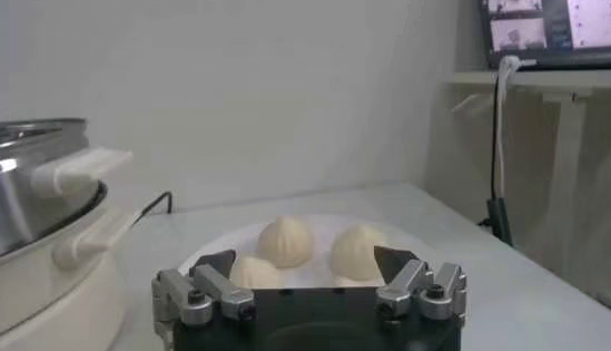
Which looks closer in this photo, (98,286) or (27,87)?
(98,286)

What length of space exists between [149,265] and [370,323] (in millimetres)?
463

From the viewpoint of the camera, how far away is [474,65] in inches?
31.24

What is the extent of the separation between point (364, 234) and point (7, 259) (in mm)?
349

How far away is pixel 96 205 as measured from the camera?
340 millimetres

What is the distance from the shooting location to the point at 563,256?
0.699m

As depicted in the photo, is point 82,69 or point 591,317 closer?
point 591,317

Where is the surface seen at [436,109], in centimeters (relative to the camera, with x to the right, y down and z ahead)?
(28.2, -14.1, 79.8)

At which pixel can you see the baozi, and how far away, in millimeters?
(287, 241), 491 millimeters

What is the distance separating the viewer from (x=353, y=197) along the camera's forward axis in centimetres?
74.4

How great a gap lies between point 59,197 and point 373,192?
1.918 feet

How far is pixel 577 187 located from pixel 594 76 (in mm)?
273

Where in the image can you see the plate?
(321,243)

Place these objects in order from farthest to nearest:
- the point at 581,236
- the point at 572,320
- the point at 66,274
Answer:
the point at 581,236
the point at 572,320
the point at 66,274

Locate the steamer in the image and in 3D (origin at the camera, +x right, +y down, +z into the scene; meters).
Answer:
(3, 189), at (-0.211, 0.010, 0.251)

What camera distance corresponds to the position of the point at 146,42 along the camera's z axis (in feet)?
2.066

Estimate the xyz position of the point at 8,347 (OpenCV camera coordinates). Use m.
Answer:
(-0.215, 0.124, 0.261)

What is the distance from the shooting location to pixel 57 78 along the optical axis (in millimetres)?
610

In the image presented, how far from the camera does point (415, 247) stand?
0.488m

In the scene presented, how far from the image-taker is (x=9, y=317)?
0.855ft
